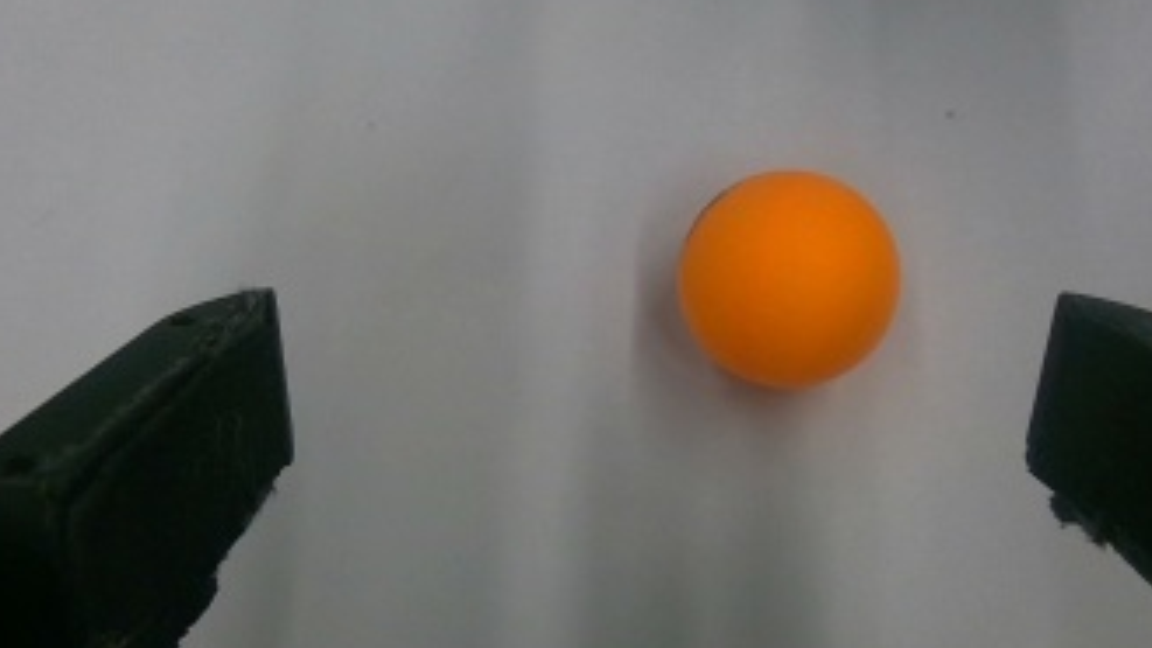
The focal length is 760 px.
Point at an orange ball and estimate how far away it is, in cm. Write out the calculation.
Pixel: (793, 274)
Opposite edges: (677, 281), (898, 281)
Span in the image = 898 - 677 = 221 px
Actual span ≈ 3.8 cm
Depth = focal length * actual span / span in the image = 760 * 3.8 / 221 = 13.1 cm
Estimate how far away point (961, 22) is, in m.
0.177
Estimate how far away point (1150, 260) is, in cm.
15.7
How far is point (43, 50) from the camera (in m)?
0.209
